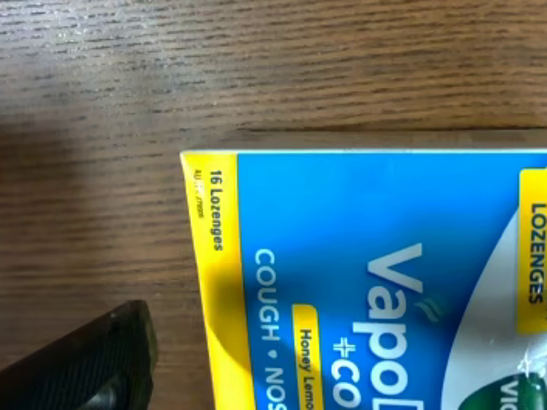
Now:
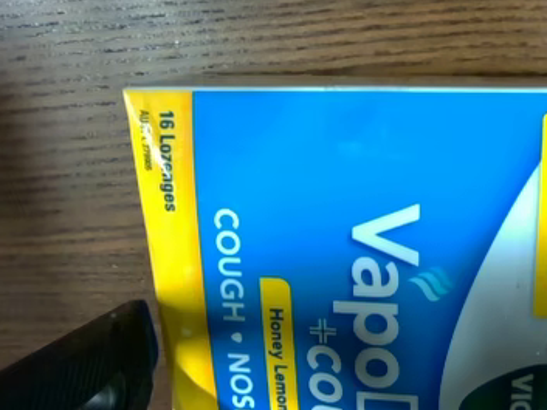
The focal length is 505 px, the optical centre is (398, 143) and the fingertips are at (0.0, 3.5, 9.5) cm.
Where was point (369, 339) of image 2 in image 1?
[382, 354]
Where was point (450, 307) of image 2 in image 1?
[448, 326]
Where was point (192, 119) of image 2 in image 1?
[237, 176]
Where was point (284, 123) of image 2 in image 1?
[312, 179]
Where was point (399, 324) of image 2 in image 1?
[407, 340]
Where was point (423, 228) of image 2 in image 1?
[425, 262]
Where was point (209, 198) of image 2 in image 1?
[251, 240]
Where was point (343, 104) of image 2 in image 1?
[359, 164]
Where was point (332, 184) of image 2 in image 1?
[350, 227]
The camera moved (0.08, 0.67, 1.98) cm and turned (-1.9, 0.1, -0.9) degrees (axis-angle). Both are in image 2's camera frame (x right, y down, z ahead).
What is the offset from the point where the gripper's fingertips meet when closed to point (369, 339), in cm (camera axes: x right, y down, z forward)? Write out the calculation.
In image 1: (382, 354)
Lens distortion: small
With the camera's turn undone = (382, 354) rotated by (1.9, -0.1, 0.9) degrees = (378, 334)
Shift in x = 378 - 369 = 9 px, too small to triangulate
Depth by eye ≈ 8.6 cm
Right of the camera = (x - centre x) × depth / focal length = (369 - 398) × 8.6 / 505 = -0.5 cm
Down from the camera = (y - centre y) × depth / focal length = (339 - 143) × 8.6 / 505 = 3.3 cm
From the fingertips = (right, down, depth) - fingertips = (-0.5, 3.3, 8.6) - (0.0, 3.5, 9.5) = (-0.5, -0.2, -0.9) cm
Would closing now pinch that exact spot? yes
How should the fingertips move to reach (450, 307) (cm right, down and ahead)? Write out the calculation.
In image 1: (448, 326)
Lens distortion: small
With the camera's turn undone = (448, 326) rotated by (1.9, -0.1, 0.9) degrees = (444, 308)
Shift in x = 444 - 450 = -6 px, too small to triangulate
Depth by eye ≈ 8.4 cm
Right of the camera = (x - centre x) × depth / focal length = (450 - 398) × 8.4 / 505 = 0.9 cm
Down from the camera = (y - centre y) × depth / focal length = (307 - 143) × 8.4 / 505 = 2.7 cm
From the fingertips = (right, down, depth) - fingertips = (0.9, 2.7, 8.4) - (0.0, 3.5, 9.5) = (0.9, -0.8, -1.1) cm
Would closing now pinch that exact spot? maybe
